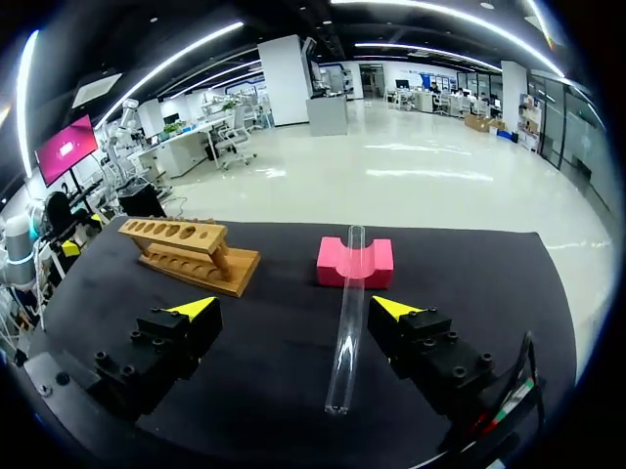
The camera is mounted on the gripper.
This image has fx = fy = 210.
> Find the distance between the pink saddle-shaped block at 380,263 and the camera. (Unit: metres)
about 0.194 metres
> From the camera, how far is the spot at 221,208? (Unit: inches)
about 80.3 inches
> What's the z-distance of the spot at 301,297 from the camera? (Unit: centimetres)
about 22.0 centimetres
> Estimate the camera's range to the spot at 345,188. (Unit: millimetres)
about 1994 millimetres
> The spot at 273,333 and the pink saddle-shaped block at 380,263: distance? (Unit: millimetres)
about 129 millimetres
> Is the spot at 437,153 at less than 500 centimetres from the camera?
yes
